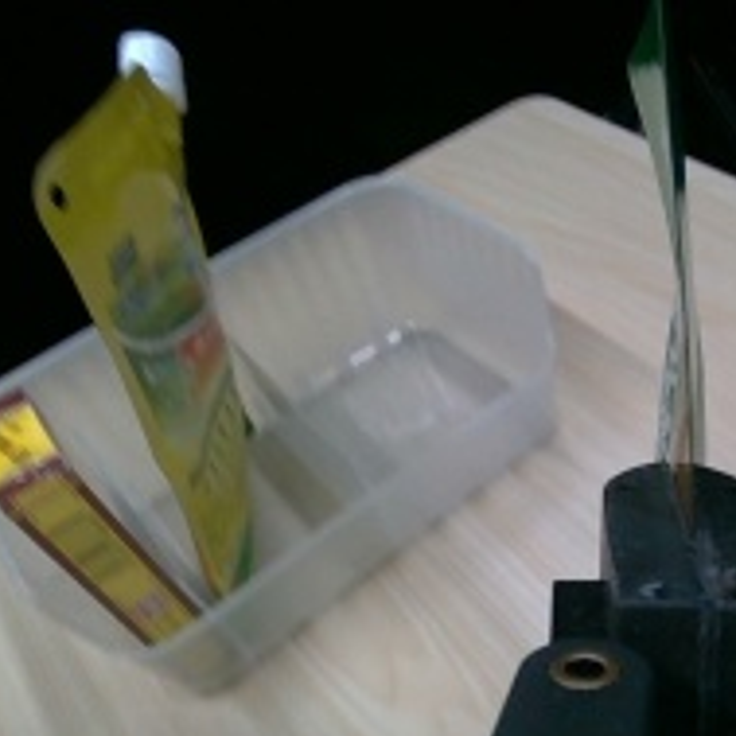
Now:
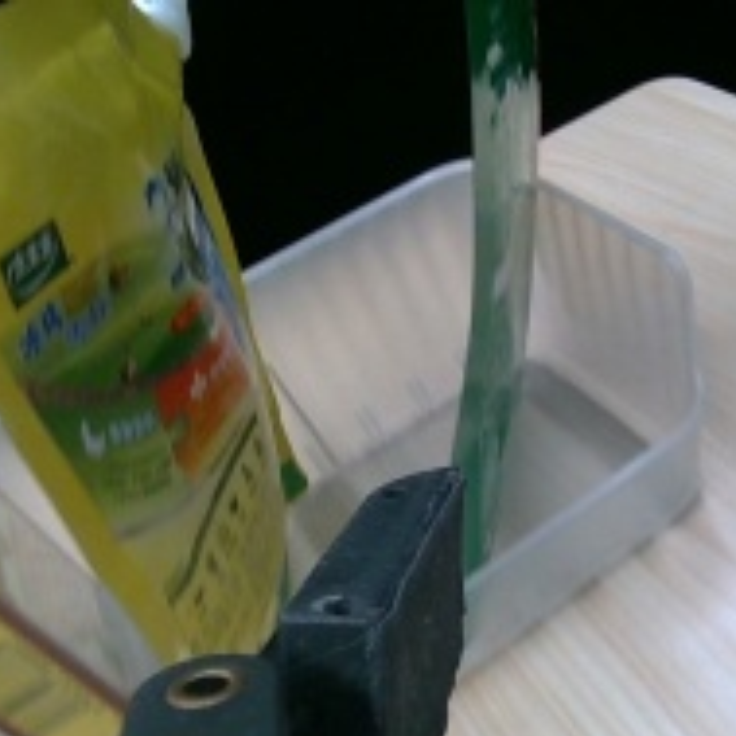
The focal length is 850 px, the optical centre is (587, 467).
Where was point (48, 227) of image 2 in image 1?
[128, 238]
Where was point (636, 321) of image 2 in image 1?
[507, 298]
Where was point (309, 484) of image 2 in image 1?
[256, 428]
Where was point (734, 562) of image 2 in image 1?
[585, 475]
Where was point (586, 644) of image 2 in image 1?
[476, 533]
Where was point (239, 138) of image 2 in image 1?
hidden
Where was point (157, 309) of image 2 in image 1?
[178, 289]
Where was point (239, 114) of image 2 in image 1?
hidden
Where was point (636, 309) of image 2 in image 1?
[506, 290]
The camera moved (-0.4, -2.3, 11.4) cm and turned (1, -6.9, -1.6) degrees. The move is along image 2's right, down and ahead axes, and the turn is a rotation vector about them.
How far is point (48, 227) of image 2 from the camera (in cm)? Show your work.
Match in image 1: (128, 238)
Lens distortion: small
Without the rotation = (128, 238) rotated by (-1, 6.9, 1.6) degrees = (260, 255)
Disparity in x = 260 - 48 = 212 px
Pixels from centre = 260 - 587 = -327 px
Depth = (focal length * move right - pixels from centre * move ahead) / disparity = (850 * (-0.4) - (-327) * 11.4) / 212 = (-340 - (-3727.8)) / 212 = 3387.8 / 212 = 16.0 cm
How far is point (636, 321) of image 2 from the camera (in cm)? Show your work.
Match in image 1: (507, 298)
Lens distortion: small
Without the rotation = (507, 298) rotated by (-1, 6.9, 1.6) degrees = (614, 313)
Disparity in x = 614 - 636 = -22 px
Pixels from centre = 614 - 587 = 27 px
Depth = (focal length * move right - pixels from centre * move ahead) / disparity = (850 * (-0.4) - 27 * 11.4) / (-22) = (-340 - 307.8) / (-22) = -647.8 / (-22) = 29.4 cm
